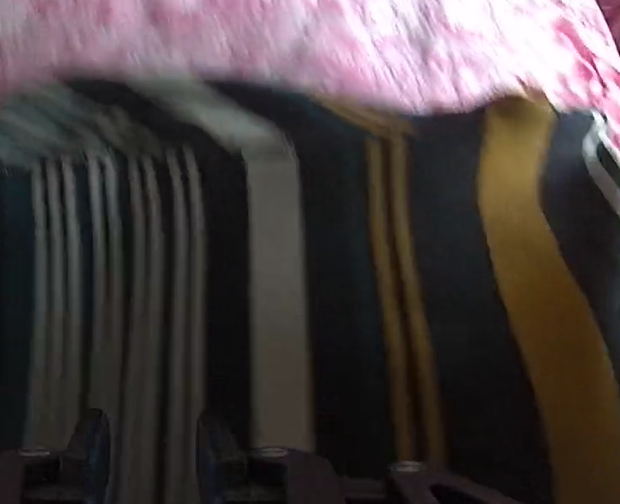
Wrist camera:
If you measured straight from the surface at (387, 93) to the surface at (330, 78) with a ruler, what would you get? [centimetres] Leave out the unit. 3.2
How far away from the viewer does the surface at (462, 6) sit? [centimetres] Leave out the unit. 37.7
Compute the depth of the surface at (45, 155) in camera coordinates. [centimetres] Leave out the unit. 24.6
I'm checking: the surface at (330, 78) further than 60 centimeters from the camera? No.
